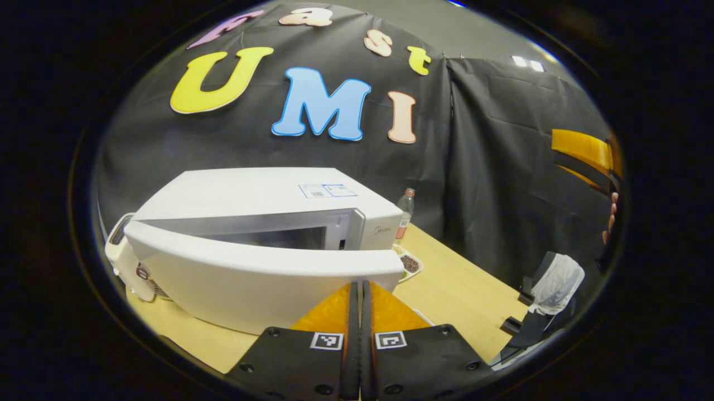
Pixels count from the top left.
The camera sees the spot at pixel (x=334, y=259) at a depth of 135 millimetres.
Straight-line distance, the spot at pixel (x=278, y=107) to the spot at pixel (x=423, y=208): 896 millimetres.
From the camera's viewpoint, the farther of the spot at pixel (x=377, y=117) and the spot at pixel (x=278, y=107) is the spot at pixel (x=377, y=117).
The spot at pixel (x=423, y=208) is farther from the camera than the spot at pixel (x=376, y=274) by 831 millimetres.
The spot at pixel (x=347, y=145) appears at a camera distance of 662 millimetres.
